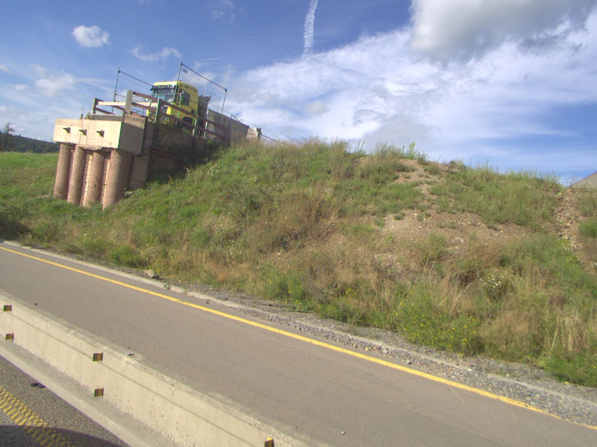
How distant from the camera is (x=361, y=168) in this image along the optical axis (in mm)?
15132

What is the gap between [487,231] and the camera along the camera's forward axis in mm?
11226

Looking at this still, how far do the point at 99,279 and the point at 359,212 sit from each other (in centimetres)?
803

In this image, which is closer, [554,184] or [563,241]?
[563,241]

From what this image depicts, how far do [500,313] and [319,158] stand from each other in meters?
12.1

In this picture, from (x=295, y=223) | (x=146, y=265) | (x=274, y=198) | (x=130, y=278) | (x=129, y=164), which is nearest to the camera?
(x=130, y=278)

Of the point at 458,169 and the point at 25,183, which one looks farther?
the point at 25,183

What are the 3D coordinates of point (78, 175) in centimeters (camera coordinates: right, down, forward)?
(-1137, -239, 1904)

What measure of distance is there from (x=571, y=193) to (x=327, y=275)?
45.1 ft

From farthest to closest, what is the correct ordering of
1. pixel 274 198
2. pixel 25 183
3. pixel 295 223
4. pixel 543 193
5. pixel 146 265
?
pixel 25 183
pixel 543 193
pixel 274 198
pixel 295 223
pixel 146 265

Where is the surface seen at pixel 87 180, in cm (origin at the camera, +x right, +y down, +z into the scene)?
(-1093, -212, 1904)

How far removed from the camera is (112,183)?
17.4 m

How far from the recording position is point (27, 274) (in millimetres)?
7088

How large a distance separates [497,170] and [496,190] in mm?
2862

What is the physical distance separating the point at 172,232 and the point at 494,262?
10098 mm

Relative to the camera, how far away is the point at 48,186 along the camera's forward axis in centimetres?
2116

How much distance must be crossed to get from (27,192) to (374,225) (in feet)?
63.7

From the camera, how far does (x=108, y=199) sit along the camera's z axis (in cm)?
1742

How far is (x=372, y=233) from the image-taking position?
11.0 meters

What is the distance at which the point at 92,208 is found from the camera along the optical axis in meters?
18.1

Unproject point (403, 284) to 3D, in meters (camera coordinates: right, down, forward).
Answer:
(2.34, 1.31, 8.15)

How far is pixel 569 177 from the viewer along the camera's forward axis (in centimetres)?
1573

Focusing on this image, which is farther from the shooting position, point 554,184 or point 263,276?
point 554,184
